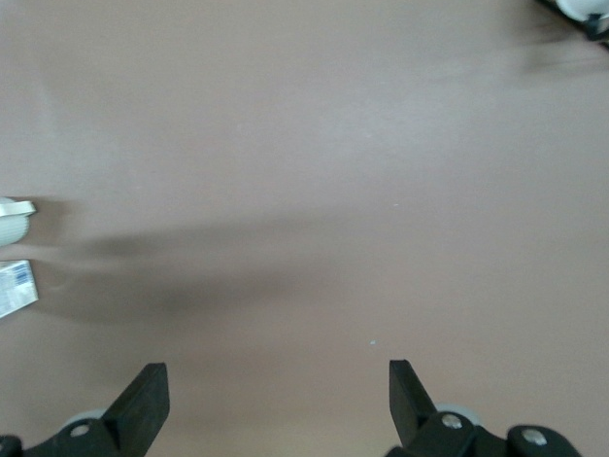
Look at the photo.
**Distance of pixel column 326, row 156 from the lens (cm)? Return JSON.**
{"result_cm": 57.0}

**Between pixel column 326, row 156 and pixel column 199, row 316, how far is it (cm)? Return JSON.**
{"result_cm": 33.5}

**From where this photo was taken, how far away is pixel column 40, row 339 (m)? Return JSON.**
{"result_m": 0.654}

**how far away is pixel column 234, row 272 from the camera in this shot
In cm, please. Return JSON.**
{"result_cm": 61.0}

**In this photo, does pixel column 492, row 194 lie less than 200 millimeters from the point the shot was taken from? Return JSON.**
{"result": false}

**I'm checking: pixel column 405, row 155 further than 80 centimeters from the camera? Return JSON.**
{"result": false}

